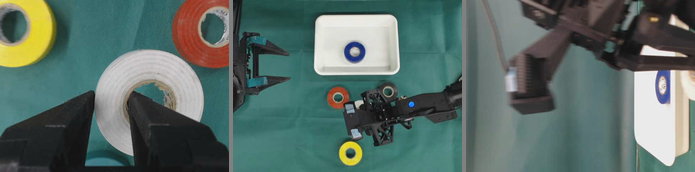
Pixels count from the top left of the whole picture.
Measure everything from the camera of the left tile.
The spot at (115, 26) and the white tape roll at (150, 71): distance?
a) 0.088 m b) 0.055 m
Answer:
a)
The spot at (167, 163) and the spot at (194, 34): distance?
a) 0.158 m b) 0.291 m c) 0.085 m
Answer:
a)
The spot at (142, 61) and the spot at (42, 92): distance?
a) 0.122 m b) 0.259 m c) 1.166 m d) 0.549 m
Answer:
a)
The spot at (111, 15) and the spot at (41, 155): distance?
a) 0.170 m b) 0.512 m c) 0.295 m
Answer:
a)
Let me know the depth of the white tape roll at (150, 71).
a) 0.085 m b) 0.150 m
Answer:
b)
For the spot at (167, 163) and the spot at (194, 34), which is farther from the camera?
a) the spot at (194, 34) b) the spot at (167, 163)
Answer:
a)
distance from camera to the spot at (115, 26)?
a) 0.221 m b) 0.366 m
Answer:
a)
